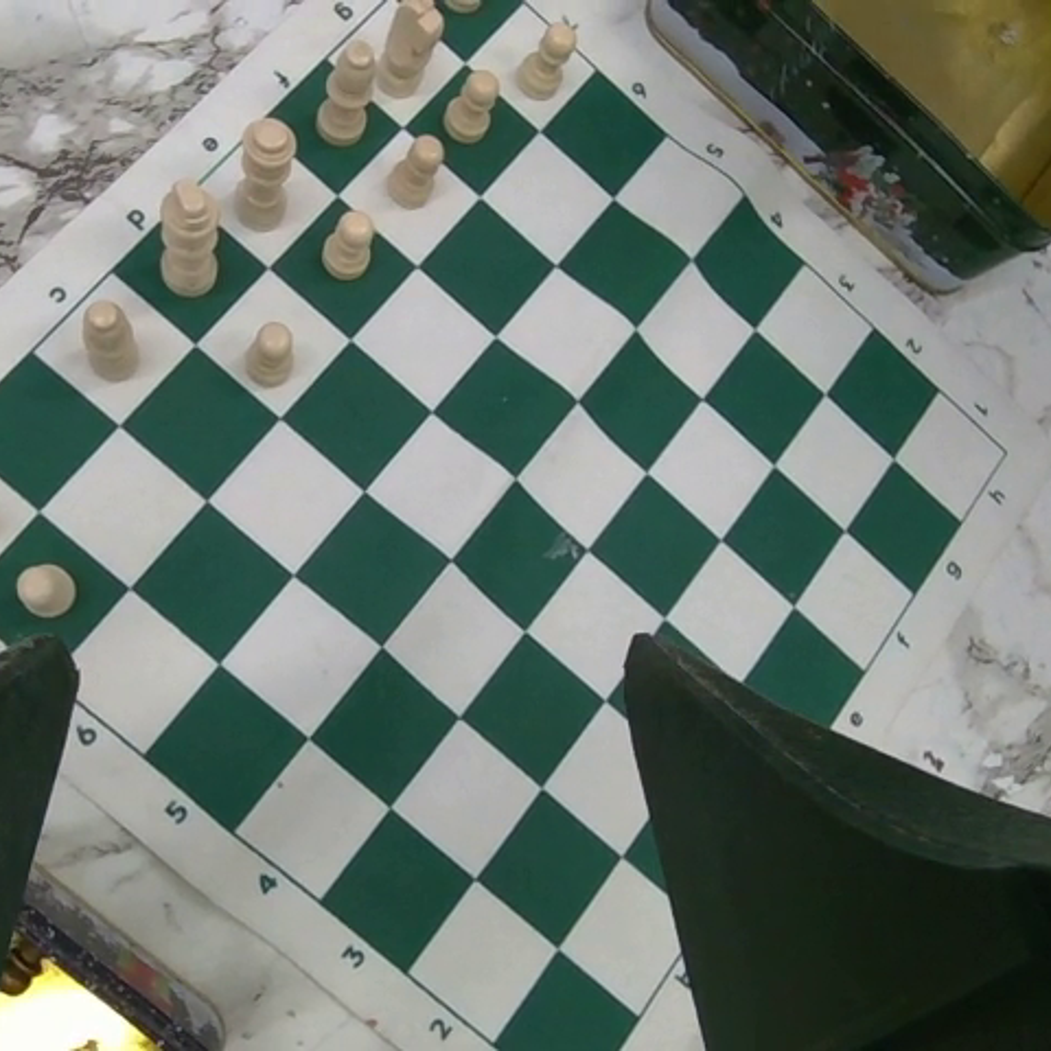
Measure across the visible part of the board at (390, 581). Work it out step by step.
Real size ≈ 33.2 cm
Endpoints: (166, 858), (748, 141)
Apparent size = √((748 − 166)² + (858 − 141)²) = 923 px
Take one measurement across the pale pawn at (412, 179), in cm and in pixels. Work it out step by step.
Real size ≈ 2.7 cm
Endpoints: (401, 204), (434, 137)
Apparent size = √((434 − 401)² + (204 − 137)²) = 75 px
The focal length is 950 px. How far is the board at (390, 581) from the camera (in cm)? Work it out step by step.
Depth = focal length × real size / apparent size = 950 × 33.2 / 923 = 34.2 cm
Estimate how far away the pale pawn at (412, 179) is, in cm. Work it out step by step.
Depth = focal length × real size / apparent size = 950 × 2.7 / 75 = 34.2 cm
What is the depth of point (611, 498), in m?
0.34
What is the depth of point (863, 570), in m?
0.35
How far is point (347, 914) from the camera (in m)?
0.30
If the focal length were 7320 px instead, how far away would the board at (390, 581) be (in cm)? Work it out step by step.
Depth = focal length × real size / apparent size = 7320 × 33.2 / 923 = 263.3 cm
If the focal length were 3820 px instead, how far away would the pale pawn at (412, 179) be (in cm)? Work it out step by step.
Depth = focal length × real size / apparent size = 3820 × 2.7 / 75 = 137.5 cm
